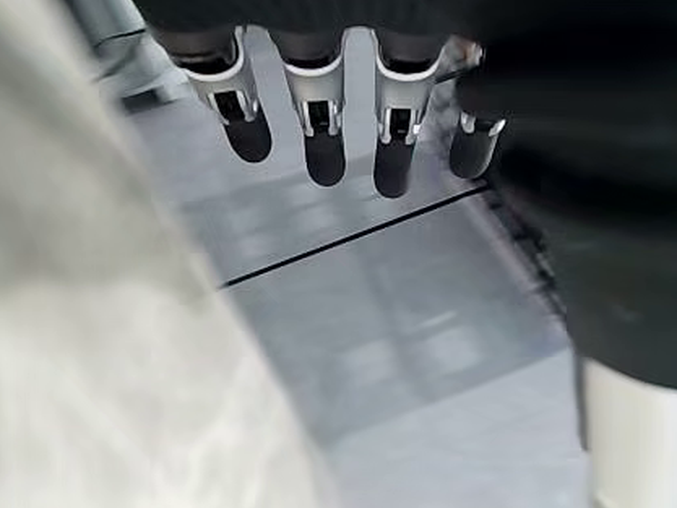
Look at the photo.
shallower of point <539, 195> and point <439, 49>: Point <539, 195>.
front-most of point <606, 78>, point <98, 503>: Point <606, 78>.
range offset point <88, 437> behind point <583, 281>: 20 millimetres.
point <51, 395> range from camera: 77 millimetres.
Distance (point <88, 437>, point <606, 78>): 85 millimetres.
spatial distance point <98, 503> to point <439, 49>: 113 millimetres.
